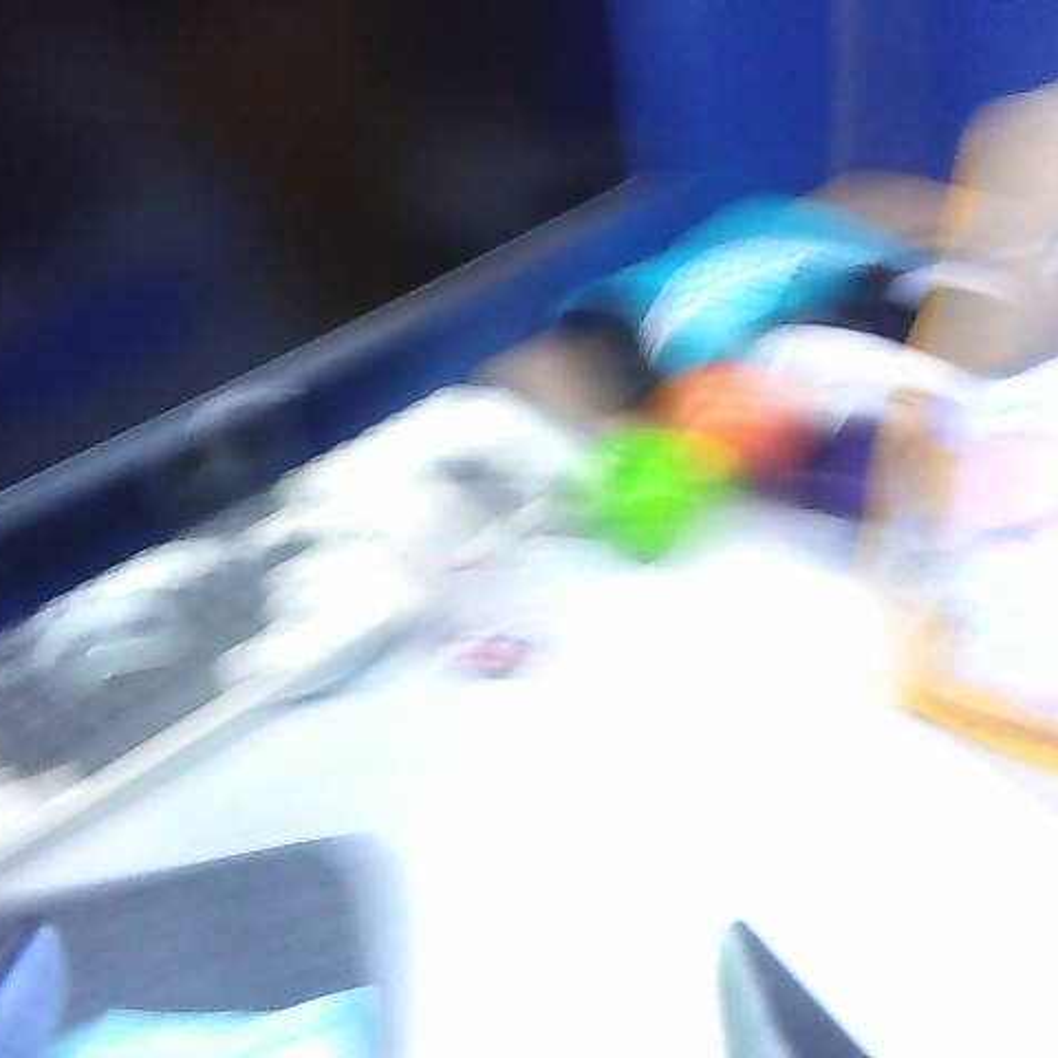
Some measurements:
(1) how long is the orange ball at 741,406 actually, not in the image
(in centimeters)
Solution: Approximately 10.2 cm.
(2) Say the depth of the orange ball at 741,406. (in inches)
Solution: Around 24.7 in.
